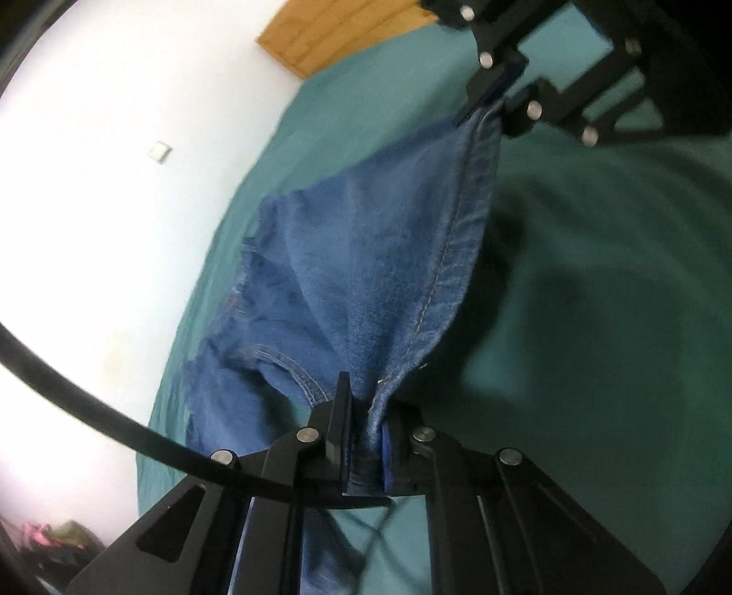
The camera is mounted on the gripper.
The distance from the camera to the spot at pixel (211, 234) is 44.6 inches.
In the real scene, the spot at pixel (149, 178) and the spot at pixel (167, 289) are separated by 20.7 inches, point to point.
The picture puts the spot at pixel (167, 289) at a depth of 40.3 inches.
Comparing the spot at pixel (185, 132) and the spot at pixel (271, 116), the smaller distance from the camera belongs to the spot at pixel (185, 132).
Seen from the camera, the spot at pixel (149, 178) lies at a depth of 35.3 inches.
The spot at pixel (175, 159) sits 38.1 inches from the camera.
